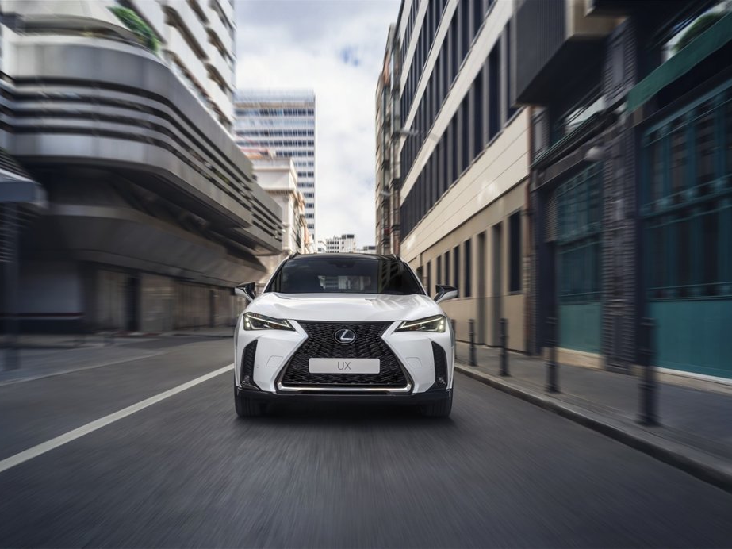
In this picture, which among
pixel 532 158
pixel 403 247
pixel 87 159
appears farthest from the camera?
pixel 403 247

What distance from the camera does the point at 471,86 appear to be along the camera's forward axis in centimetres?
2062

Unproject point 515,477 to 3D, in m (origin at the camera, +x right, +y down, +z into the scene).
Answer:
(0.91, 1.25, 3.87)

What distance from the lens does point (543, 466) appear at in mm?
4177

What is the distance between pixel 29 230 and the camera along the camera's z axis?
80.8ft

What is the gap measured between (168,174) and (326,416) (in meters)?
21.7

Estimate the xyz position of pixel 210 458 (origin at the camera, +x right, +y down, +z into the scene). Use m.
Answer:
(-1.06, 1.26, 4.30)

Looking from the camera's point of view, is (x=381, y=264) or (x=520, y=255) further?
(x=520, y=255)

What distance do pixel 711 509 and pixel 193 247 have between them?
33.8m

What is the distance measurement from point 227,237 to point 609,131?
38828mm

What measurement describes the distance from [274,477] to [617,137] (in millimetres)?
8899

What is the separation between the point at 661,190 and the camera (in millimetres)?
9379

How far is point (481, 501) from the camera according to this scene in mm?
3372

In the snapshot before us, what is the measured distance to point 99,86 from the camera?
23.7 metres

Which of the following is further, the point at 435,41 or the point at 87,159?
the point at 435,41

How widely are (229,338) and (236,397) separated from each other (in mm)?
22312

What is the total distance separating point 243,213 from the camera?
40.2 metres

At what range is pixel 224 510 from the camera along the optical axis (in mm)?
3171

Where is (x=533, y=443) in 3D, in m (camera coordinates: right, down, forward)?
(1.31, 1.32, 4.96)

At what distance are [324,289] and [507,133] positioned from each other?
38.4ft

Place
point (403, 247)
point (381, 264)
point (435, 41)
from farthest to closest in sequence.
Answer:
point (403, 247)
point (435, 41)
point (381, 264)

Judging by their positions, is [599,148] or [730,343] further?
[599,148]

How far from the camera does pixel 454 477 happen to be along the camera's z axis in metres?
3.86
